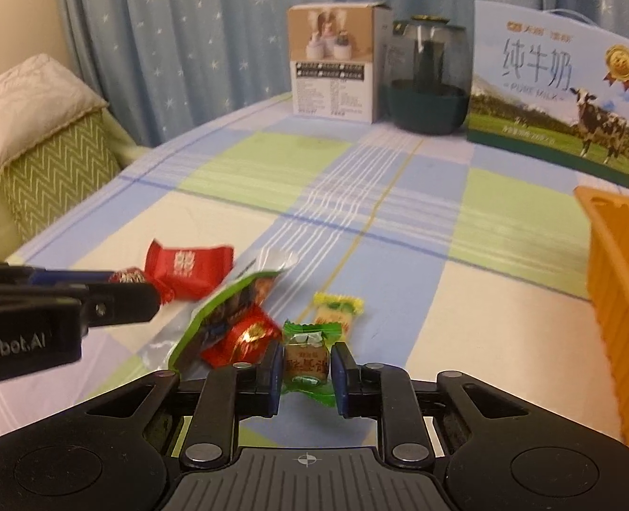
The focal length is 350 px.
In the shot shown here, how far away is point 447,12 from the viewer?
55.3 cm

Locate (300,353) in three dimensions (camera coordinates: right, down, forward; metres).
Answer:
(-0.006, 0.040, 0.140)

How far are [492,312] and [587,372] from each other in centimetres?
8.1

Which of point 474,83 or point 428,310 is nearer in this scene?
point 428,310

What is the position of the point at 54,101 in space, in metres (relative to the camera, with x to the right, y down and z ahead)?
(-0.770, -0.469, 0.770)

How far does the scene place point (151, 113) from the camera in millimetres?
1106

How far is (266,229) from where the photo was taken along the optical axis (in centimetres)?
30.3

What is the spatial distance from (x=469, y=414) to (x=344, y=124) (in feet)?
1.622

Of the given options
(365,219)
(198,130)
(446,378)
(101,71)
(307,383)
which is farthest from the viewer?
(101,71)

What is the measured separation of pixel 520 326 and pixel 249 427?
0.178 m

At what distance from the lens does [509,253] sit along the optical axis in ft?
0.843

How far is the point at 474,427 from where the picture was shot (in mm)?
61

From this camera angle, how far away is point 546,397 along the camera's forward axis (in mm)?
160

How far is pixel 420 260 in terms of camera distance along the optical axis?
25.8 cm

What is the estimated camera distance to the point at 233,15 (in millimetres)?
722

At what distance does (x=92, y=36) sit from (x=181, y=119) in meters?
0.542

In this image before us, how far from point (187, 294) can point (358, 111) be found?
39.5 centimetres

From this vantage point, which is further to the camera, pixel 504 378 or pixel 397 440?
pixel 504 378

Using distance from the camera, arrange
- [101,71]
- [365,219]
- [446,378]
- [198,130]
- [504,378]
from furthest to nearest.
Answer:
[101,71] → [198,130] → [365,219] → [504,378] → [446,378]

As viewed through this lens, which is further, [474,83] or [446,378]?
[474,83]

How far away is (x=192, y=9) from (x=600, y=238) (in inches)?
40.04

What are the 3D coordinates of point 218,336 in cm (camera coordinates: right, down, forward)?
(-5.5, 4.6, 19.5)

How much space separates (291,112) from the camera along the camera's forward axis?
0.567 m
